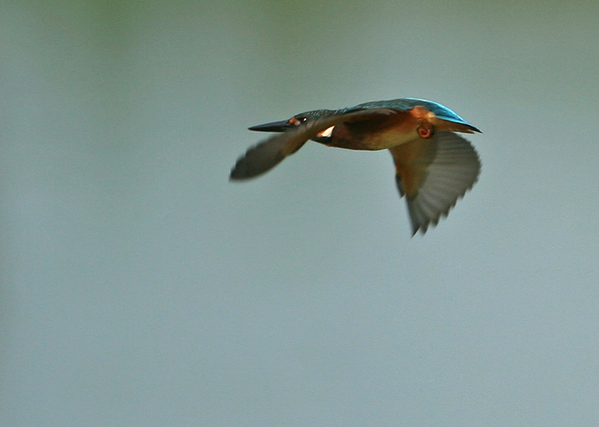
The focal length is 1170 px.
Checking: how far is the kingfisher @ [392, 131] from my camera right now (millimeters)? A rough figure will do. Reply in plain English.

Its depth is about 811 mm.

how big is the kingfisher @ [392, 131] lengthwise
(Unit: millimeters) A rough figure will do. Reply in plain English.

About 162 mm.

